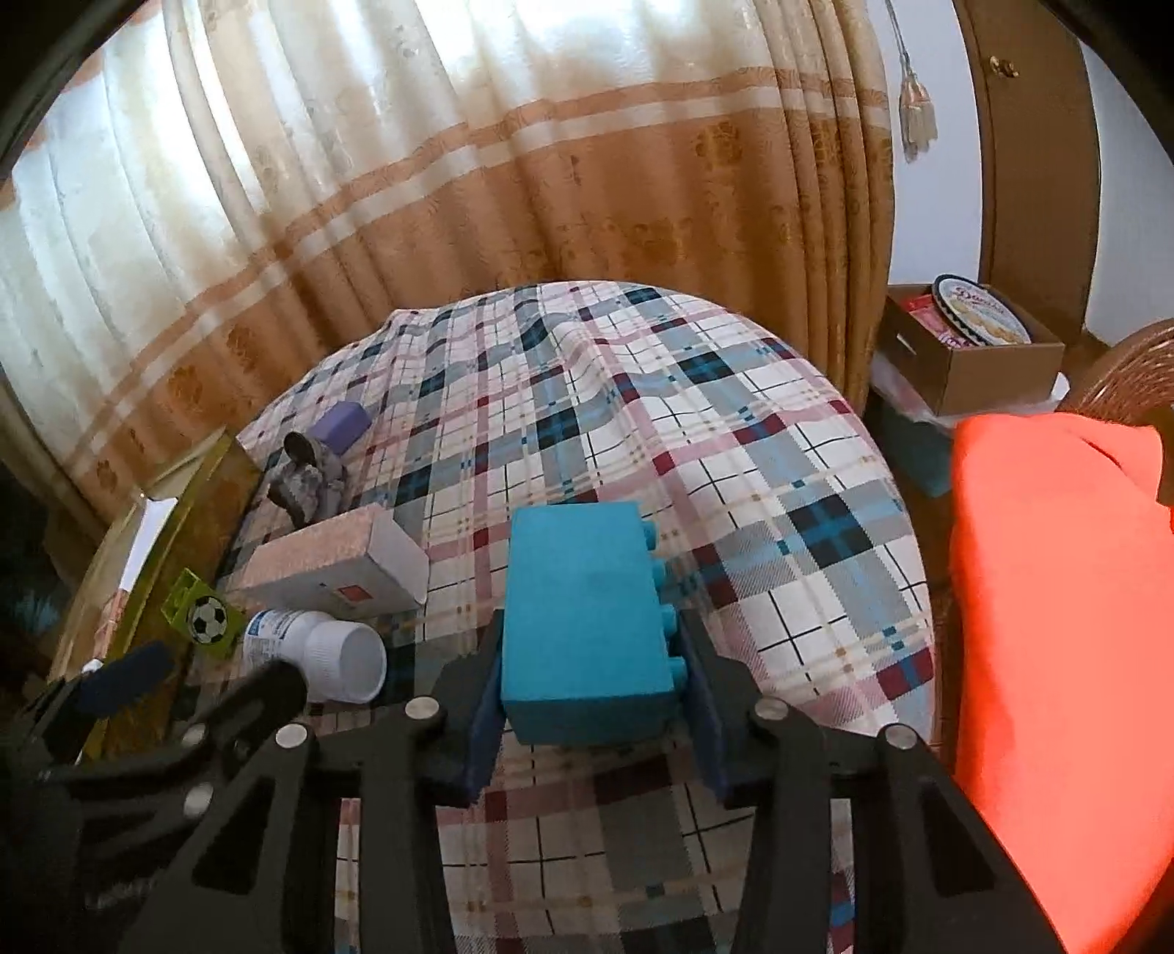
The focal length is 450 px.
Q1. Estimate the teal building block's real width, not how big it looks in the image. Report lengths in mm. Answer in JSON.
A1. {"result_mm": 41}

